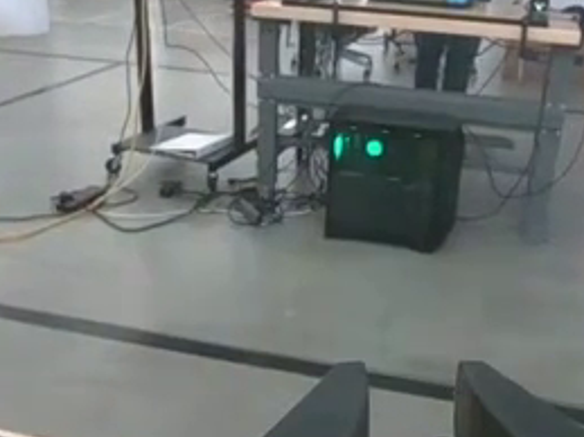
[request] What distance separates pixel (400,19) from the camera (m)? Format: JSON
[reply] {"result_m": 2.84}
[request] Estimate the true distance between pixel (400,19) and pixel (104,138). Use m. Format: JSON
[reply] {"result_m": 1.99}
[request] depth from camera for pixel (161,158)
Use m. Format: JSON
[reply] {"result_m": 3.85}
[request] Tell me the distance between pixel (531,199) and pixel (273,282). Use m. Format: JSON
[reply] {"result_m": 1.21}
[request] Find the depth of pixel (152,217). Use m. Format: JSON
[reply] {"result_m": 3.17}
[request] distance pixel (161,158) and pixel (131,91)
Use m. Format: JSON
[reply] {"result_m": 1.33}
